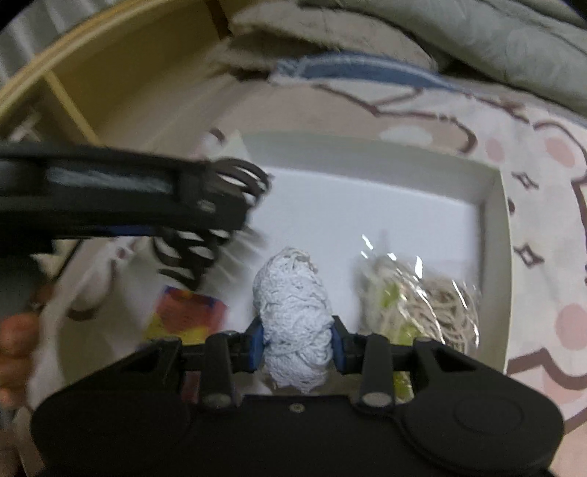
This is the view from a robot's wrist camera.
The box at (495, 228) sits 174 mm from the camera.
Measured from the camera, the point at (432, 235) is 214 mm away.
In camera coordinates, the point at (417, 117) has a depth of 303 mm.
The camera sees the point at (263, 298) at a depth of 131 mm.
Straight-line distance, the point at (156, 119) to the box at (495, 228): 644 mm.
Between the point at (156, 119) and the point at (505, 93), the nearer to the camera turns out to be the point at (505, 93).
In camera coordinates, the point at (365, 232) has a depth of 230 mm.
